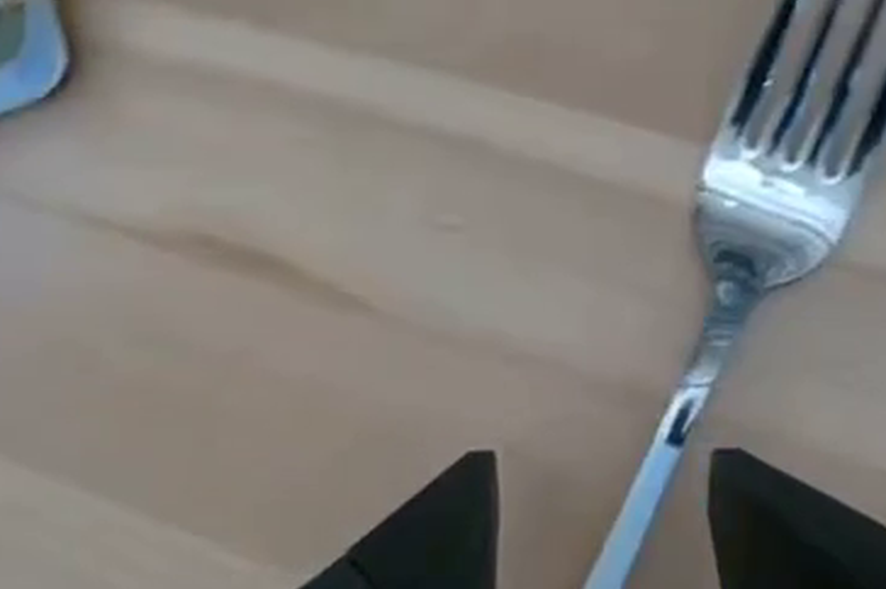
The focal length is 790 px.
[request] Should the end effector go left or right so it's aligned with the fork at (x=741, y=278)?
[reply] right
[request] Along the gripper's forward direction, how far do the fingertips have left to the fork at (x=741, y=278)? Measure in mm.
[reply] 28
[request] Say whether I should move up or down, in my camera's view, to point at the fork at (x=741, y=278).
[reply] up
